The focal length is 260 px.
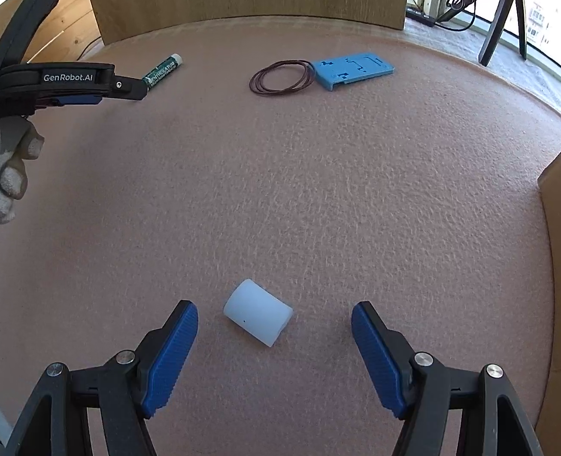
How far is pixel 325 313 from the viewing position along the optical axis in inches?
4.91

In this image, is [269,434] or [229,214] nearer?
[269,434]

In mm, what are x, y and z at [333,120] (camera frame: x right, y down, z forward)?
(38, -77, 176)

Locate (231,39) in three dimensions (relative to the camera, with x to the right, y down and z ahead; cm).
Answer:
(-5.7, -22.8, 25.6)

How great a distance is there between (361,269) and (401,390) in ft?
0.250

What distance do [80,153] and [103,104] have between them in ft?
0.253

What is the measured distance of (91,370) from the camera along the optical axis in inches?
2.43

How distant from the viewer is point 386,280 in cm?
12.8

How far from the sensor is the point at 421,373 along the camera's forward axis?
0.063 m

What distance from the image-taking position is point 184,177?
16.9 centimetres

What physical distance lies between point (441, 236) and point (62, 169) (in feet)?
1.095

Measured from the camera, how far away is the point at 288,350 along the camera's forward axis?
0.389 ft

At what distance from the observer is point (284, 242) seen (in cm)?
14.2

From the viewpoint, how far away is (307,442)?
9.7cm

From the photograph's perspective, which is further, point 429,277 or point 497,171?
point 497,171

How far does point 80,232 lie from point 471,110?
0.344 meters

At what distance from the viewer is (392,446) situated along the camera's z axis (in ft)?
0.294

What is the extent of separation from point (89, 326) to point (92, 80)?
6.37 inches

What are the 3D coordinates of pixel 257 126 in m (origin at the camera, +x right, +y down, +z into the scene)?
(-0.016, -0.073, 0.181)

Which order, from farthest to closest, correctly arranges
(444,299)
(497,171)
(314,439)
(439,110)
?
(439,110), (497,171), (444,299), (314,439)

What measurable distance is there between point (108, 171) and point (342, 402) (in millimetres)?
233

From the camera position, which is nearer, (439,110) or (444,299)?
(444,299)

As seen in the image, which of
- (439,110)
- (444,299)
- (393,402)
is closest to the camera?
(393,402)
